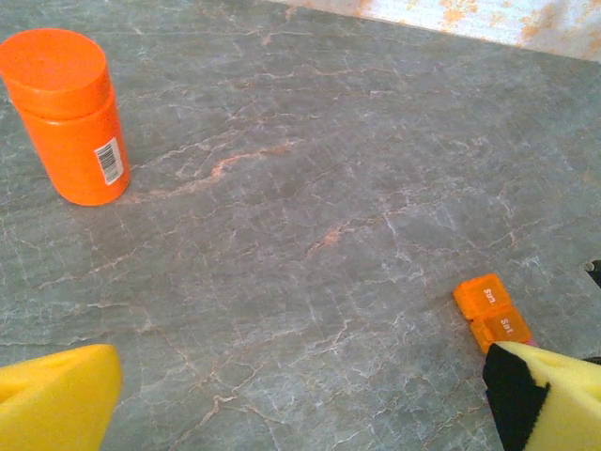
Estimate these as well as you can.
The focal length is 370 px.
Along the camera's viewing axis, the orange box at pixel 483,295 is 0.301 m out.
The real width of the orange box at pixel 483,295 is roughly 0.040 m.
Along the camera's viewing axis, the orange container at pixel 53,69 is 0.192 m out.
